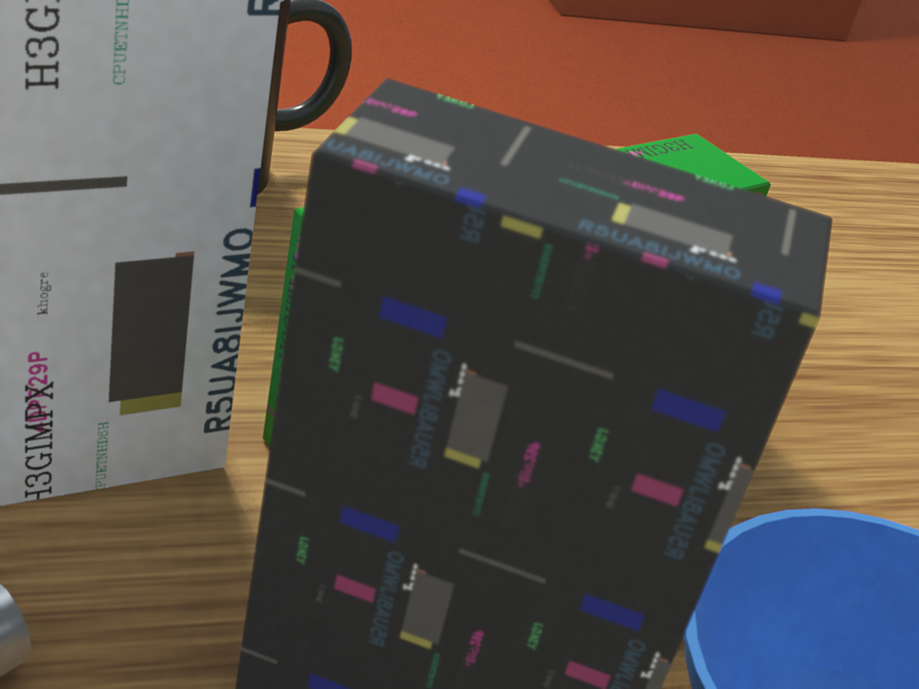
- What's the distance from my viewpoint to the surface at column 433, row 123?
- ~25.4 centimetres.
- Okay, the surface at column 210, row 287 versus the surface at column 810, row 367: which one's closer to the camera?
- The surface at column 210, row 287.
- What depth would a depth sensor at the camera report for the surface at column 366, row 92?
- ~224.2 centimetres.
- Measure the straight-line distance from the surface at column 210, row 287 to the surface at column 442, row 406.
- ~13.9 centimetres.
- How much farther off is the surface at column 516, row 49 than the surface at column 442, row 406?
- ~227.7 centimetres.
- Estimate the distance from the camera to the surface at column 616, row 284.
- ~23.1 centimetres.
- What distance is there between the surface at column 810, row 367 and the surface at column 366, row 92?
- ~178.7 centimetres.
